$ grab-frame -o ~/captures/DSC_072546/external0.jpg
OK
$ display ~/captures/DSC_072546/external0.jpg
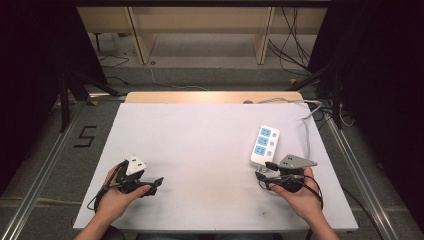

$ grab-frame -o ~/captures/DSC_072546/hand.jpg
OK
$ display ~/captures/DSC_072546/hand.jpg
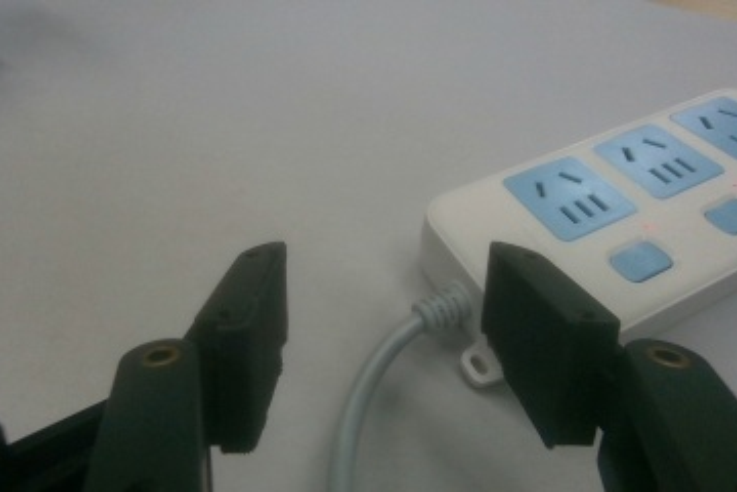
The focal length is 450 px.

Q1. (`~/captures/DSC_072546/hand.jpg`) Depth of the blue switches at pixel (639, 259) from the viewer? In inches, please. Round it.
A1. The camera is separated from the blue switches at pixel (639, 259) by 5 inches.

